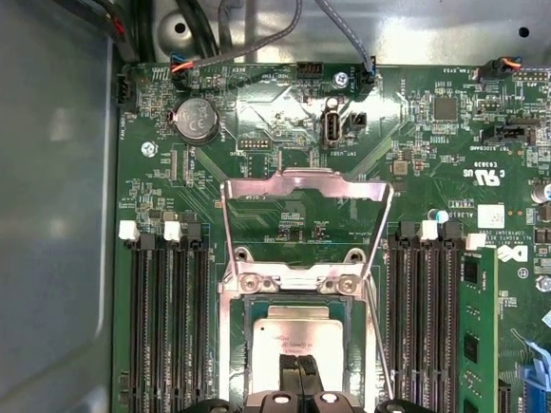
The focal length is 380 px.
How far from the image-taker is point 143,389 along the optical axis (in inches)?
7.06

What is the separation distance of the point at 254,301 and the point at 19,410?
0.095 meters

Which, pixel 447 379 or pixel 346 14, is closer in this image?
pixel 447 379

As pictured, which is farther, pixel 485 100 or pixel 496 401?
pixel 485 100

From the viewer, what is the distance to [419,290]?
17.8cm

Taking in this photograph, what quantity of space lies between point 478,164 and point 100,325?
198 millimetres

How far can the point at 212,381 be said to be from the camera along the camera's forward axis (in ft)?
0.590

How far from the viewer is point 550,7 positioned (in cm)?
20.1

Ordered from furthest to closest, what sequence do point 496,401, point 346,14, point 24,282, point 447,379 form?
point 346,14, point 447,379, point 496,401, point 24,282

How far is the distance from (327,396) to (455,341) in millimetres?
93

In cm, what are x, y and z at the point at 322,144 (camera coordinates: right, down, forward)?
(2.3, -3.0, 18.6)

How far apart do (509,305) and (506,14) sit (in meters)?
0.153

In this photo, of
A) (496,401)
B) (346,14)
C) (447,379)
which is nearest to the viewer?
(496,401)

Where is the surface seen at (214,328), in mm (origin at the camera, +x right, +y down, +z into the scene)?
(-30, 59, 181)

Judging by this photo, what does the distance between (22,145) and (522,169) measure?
214 mm

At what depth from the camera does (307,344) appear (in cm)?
17.3

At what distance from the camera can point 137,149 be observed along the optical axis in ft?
0.613

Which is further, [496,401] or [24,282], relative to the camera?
[496,401]

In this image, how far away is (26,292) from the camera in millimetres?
125

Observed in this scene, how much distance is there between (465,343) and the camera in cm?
16.8

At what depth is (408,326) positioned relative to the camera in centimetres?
17.8

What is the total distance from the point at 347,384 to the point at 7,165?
6.47 inches

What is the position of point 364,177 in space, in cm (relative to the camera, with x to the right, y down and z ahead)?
(4.4, -1.4, 18.4)
